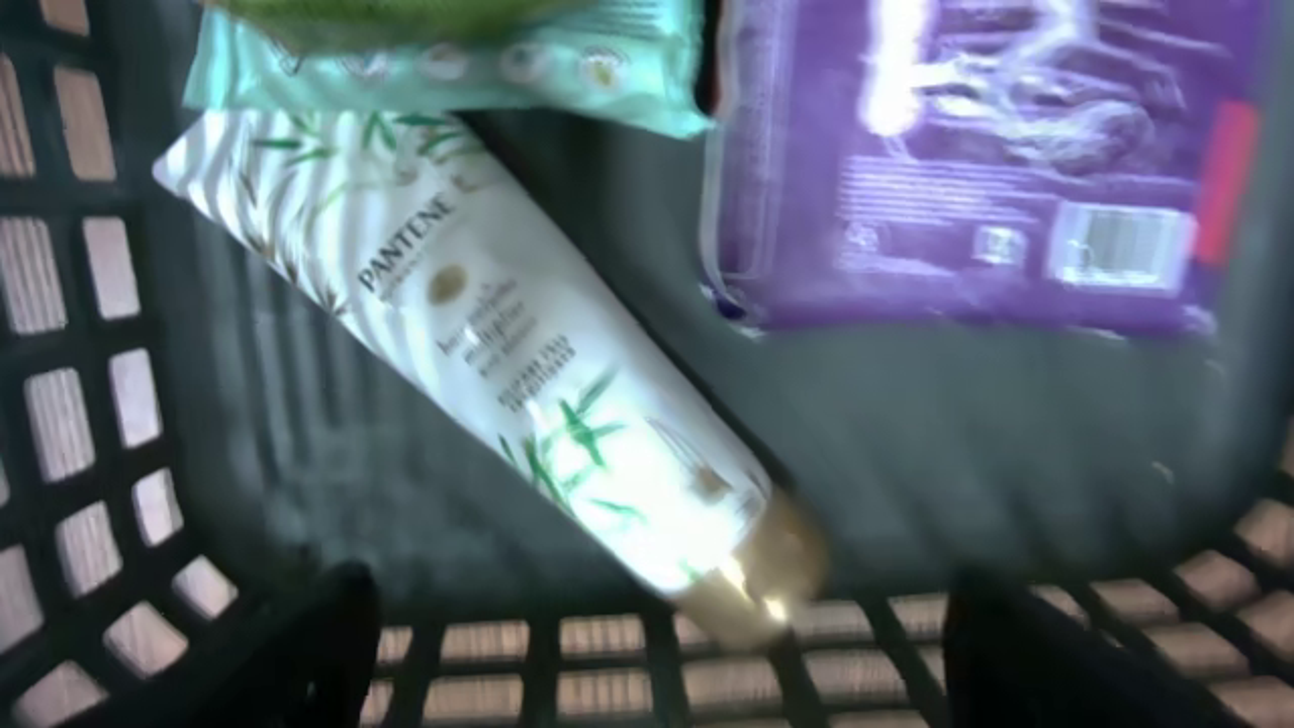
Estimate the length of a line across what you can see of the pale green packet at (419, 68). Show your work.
Real size ≈ 12.8 cm
Edge pixels: (193, 68), (696, 68)
Size in pixels = 696 - 193 = 503 px
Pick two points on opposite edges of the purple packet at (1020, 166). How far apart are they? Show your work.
Real size ≈ 12.5 cm
Edge pixels: (708, 166), (1246, 166)
Size in pixels = 1246 - 708 = 538 px
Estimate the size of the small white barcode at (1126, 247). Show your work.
Real size ≈ 3.2 cm
Edge pixels: (1053, 242), (1190, 252)
Size in pixels = √((1190 - 1053)² + (252 - 242)²) = 137 px
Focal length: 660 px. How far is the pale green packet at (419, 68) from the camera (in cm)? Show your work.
Distance from the camera = focal length · real size / size in pixels = 660 · 12.8 / 503 = 16.8 cm
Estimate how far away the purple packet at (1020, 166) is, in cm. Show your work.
Distance from the camera = focal length · real size / size in pixels = 660 · 12.5 / 538 = 15.3 cm
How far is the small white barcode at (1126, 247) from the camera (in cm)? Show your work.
Distance from the camera = focal length · real size / size in pixels = 660 · 3.2 / 137 = 15.4 cm
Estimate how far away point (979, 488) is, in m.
0.224
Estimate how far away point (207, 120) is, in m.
0.172
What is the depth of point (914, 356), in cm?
21.3
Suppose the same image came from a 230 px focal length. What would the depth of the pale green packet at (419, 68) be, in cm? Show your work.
Distance from the camera = focal length · real size / size in pixels = 230 · 12.8 / 503 = 5.9 cm
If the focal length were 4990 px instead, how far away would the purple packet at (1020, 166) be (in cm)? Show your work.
Distance from the camera = focal length · real size / size in pixels = 4990 · 12.5 / 538 = 115.9 cm
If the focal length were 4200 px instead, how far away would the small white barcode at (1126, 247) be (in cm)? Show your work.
Distance from the camera = focal length · real size / size in pixels = 4200 · 3.2 / 137 = 98.1 cm
